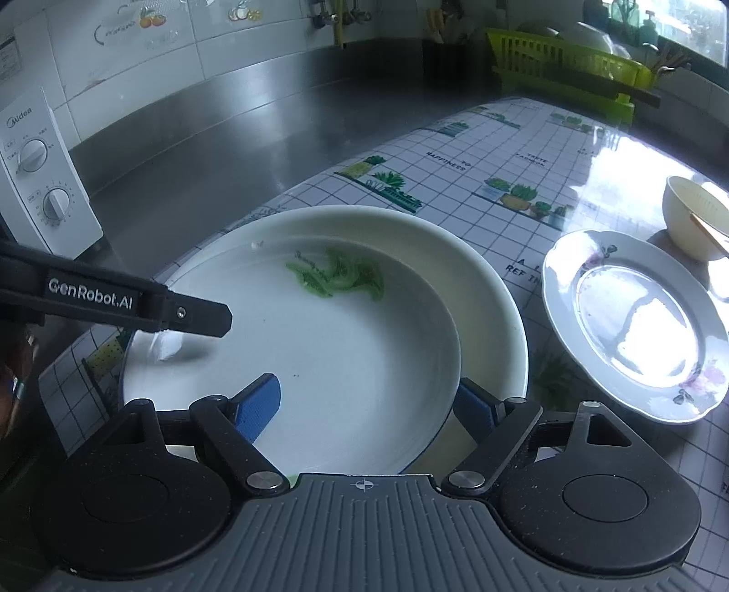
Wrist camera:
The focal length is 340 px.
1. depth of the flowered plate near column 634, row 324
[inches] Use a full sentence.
The flowered plate near column 634, row 324 appears at a camera distance of 7.6 inches.
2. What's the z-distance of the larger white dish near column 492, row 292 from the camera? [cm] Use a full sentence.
Relative to the camera, the larger white dish near column 492, row 292 sits at a depth of 17.4 centimetres.
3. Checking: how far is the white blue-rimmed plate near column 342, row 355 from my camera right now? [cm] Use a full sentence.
The white blue-rimmed plate near column 342, row 355 is at a depth of 16.7 centimetres.
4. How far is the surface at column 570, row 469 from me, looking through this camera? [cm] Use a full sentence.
Relative to the camera, the surface at column 570, row 469 sits at a depth of 5.5 centimetres.
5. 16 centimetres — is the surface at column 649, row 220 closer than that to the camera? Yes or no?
No
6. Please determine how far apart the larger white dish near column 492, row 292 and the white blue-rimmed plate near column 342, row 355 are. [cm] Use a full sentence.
The straight-line distance between the larger white dish near column 492, row 292 and the white blue-rimmed plate near column 342, row 355 is 8.6 centimetres.
